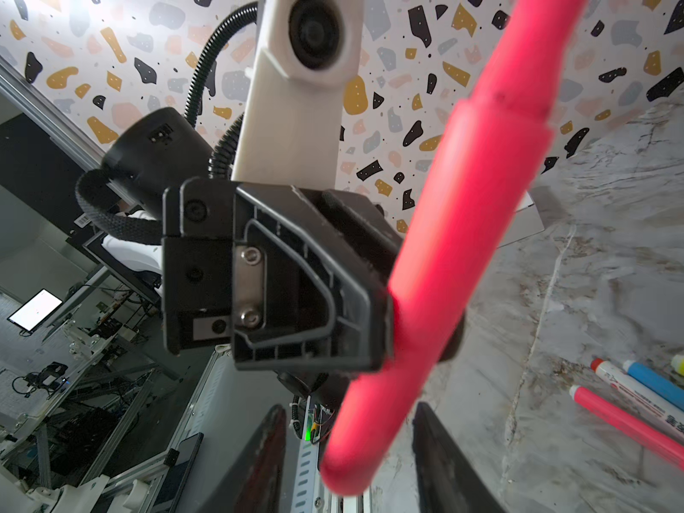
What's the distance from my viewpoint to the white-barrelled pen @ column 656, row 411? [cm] 22.4
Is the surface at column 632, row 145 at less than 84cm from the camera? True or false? true
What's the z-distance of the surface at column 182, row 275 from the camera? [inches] 4.4
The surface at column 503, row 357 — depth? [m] 0.342
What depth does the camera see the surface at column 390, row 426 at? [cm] 6.8
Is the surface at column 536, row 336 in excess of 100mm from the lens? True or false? true
